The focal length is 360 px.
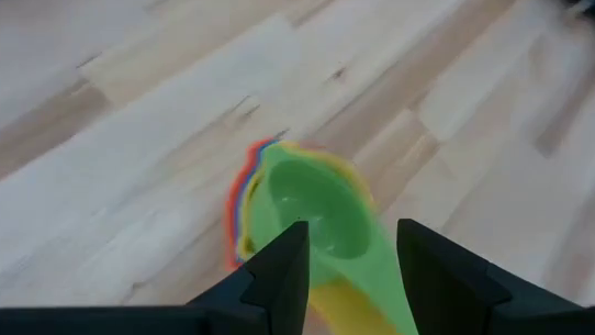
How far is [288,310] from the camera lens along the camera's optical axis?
7.1 centimetres

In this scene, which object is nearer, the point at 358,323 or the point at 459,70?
the point at 358,323

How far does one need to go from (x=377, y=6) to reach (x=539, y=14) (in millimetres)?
209

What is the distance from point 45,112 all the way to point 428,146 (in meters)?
0.27

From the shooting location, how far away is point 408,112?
0.30 m

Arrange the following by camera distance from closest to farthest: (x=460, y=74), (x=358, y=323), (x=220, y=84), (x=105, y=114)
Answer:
(x=358, y=323)
(x=105, y=114)
(x=220, y=84)
(x=460, y=74)

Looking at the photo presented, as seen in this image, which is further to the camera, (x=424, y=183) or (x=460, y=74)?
(x=460, y=74)

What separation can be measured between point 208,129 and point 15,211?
4.57 inches

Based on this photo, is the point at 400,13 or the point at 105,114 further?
the point at 400,13

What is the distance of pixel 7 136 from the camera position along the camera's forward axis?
21.6cm

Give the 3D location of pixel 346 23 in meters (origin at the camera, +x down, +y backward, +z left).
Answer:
(-0.128, -0.315, -0.044)

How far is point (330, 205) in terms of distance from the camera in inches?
7.92

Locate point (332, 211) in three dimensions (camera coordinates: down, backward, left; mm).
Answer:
(25, -201, -20)

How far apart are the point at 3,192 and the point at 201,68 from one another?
5.49 inches

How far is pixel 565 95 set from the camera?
14.02 inches

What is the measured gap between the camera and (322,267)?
17.3cm

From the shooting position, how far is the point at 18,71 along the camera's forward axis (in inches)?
9.07

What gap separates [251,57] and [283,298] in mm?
240

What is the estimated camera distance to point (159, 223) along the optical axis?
222 millimetres

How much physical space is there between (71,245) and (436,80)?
0.31m

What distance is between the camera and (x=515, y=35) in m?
0.37

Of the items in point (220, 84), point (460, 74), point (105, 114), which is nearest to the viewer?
point (105, 114)

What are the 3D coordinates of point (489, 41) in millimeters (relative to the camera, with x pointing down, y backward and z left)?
(-131, -356, -199)
